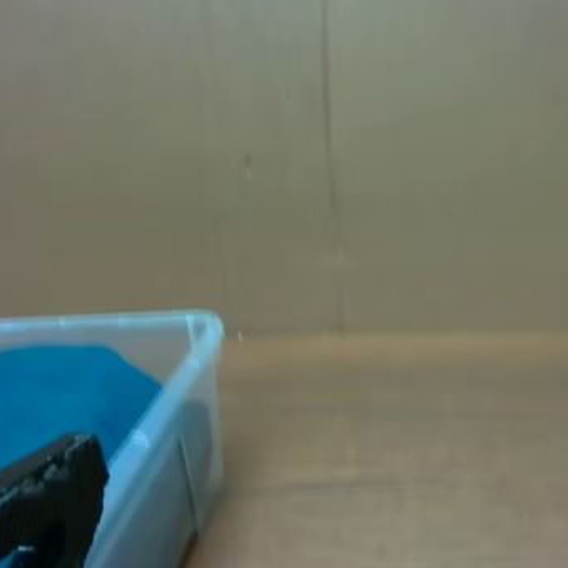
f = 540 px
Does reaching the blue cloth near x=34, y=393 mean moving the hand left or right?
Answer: left
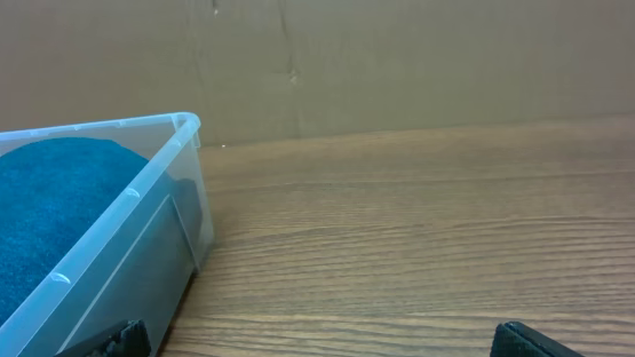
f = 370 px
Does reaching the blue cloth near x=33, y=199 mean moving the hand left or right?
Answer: left
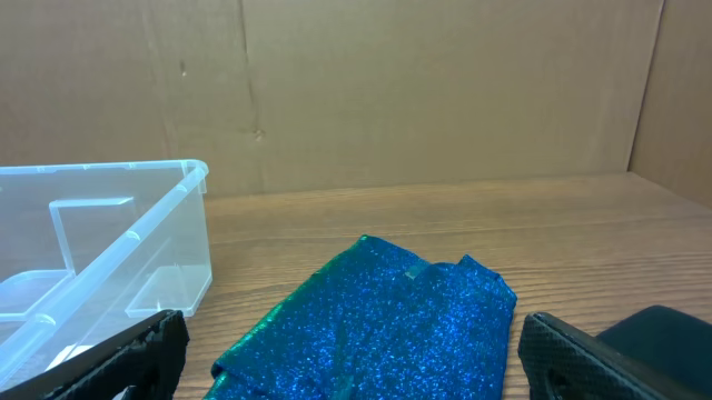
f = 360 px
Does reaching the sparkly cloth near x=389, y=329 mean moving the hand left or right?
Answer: right
